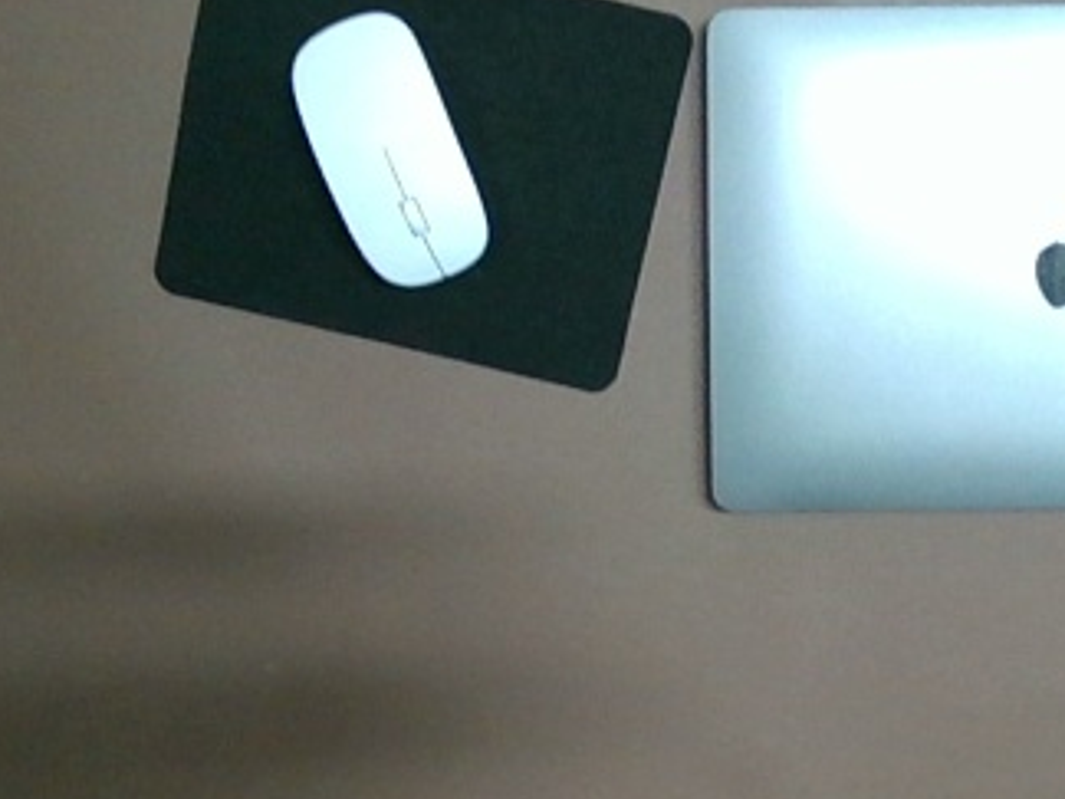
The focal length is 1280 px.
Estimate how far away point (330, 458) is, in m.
0.56
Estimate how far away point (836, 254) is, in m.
0.54
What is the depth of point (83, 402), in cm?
56.1
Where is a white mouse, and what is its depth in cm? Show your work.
Location: (369, 96)
Edge pixels: (337, 25), (440, 281)
Size in the image = sqrt((440 - 337)^2 + (281 - 25)^2) = 276 px
True size ≈ 11.1 cm
Depth = focal length * true size / size in the image = 1280 * 11.1 / 276 = 51.5 cm
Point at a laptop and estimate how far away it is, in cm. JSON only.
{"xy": [1046, 258], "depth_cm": 53.8}
